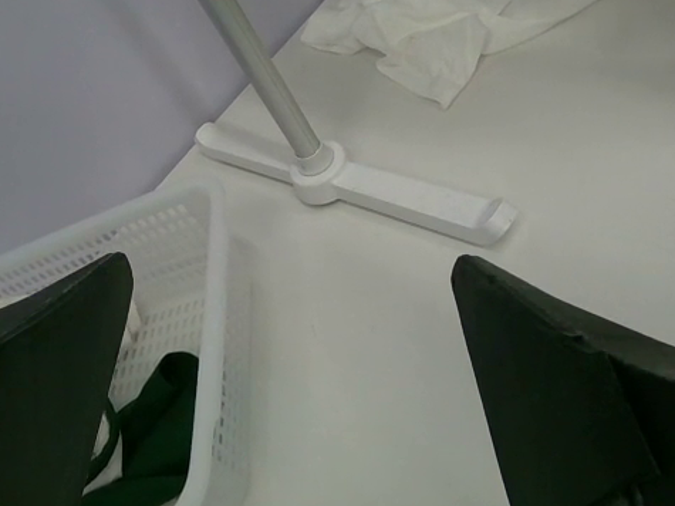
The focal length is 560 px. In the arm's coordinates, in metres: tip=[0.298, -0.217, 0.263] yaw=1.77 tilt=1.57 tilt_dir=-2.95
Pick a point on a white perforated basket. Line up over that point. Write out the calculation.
White perforated basket: at (192, 300)
Spot straight below the gripper: (504, 483)
Offset right in the picture ≈ -0.243 m
Offset up in the picture ≈ 0.182 m
Picture right, in the arm's axes = (cos(yaw), sin(yaw)) = (cos(1.77), sin(1.77)) = (-0.198, 0.980)
Picture up, in the arm's axes = (-sin(yaw), cos(yaw)) = (-0.980, -0.198)
Move = offset right × picture right + offset up × picture up = -0.243 × (-0.198, 0.980) + 0.182 × (-0.980, -0.198) = (-0.130, -0.274) m
Goal = tip + move = (0.298, -0.217) + (-0.130, -0.274) = (0.168, -0.491) m
Length of the move = √((-0.130)² + (-0.274)²) = 0.303 m
Already lined up (within 0.02 m)? 0.303 ≥ 0.02, so no
